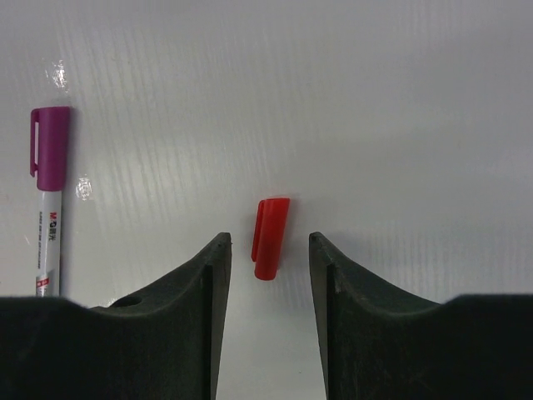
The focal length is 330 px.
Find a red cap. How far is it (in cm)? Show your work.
Pixel: (271, 237)
Endpoints: (261, 279), (275, 198)
Size in pixels = √((275 − 261)² + (279 − 198)²) = 82 px
Actual size ≈ 4.1 cm
Depth = focal length × actual size ÷ size in pixels = 330 × 4.1 ÷ 82 = 16.5 cm
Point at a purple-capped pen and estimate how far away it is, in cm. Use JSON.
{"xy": [49, 192], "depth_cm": 16.1}
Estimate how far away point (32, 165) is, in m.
0.158
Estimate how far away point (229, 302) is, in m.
0.174
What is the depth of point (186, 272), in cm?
9.7
